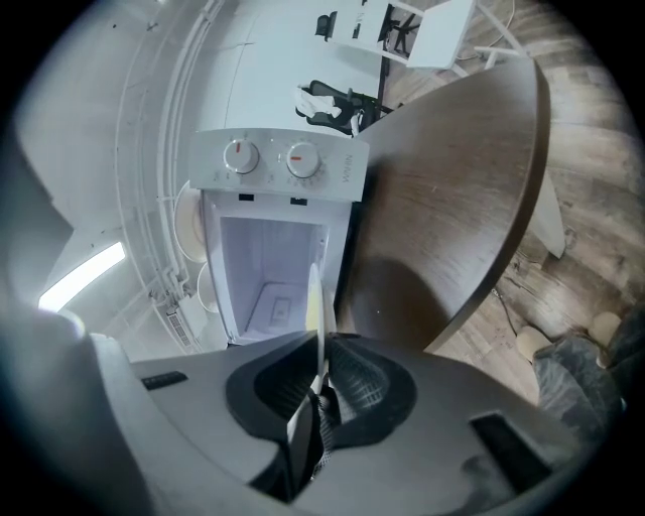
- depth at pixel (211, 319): 104 inches
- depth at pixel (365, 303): 8 inches
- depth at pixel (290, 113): 60 inches
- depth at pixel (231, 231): 10 inches
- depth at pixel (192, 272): 91 inches
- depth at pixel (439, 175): 3 inches
